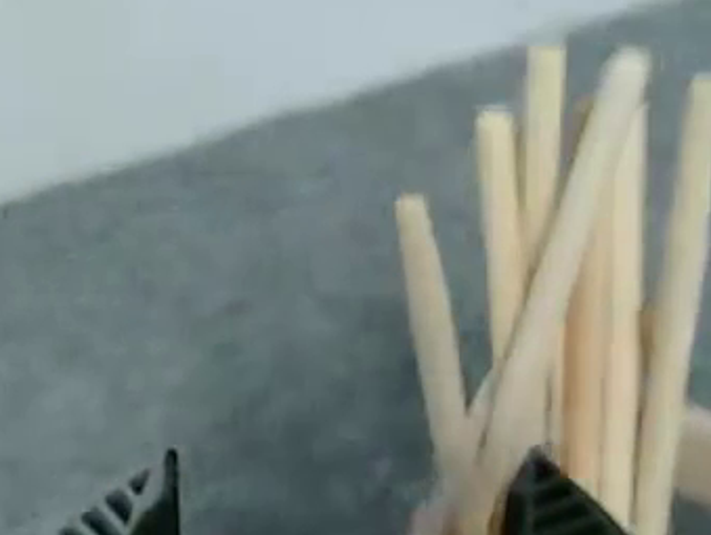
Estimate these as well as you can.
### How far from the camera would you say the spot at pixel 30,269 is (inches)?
14.8

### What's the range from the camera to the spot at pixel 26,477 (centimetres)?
31.4

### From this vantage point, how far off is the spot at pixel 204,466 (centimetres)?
32.5

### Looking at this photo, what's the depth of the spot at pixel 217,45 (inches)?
16.1

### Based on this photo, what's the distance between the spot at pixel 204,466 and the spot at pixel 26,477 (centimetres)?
6.2

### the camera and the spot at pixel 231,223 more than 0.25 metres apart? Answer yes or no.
yes

